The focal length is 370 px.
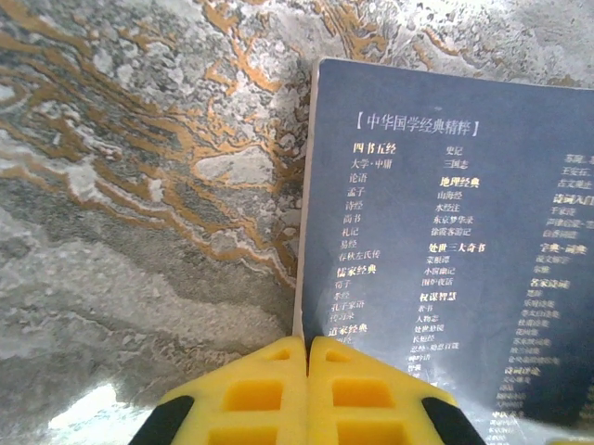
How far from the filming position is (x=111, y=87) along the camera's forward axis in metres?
0.062

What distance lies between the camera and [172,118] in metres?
0.068

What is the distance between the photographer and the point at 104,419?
79mm

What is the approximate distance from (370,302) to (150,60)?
73 mm

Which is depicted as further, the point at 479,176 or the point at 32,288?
the point at 479,176

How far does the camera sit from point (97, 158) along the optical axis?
64mm

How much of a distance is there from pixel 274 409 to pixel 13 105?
0.070 meters

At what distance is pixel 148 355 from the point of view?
0.079 m

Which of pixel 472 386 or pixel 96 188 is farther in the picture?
pixel 472 386

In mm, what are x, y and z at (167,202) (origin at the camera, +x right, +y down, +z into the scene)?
(-26, -4, 72)

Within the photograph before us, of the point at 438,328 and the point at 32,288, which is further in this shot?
the point at 438,328

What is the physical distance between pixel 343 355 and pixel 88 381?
5.4 centimetres

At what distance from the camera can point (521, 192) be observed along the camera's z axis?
99mm

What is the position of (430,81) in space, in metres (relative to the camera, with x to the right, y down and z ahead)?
(0.029, -0.032, 0.083)

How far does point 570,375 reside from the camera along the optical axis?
12.5 cm

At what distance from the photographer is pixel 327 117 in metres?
0.078

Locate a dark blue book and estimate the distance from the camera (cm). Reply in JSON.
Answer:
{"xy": [445, 240], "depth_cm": 9.6}
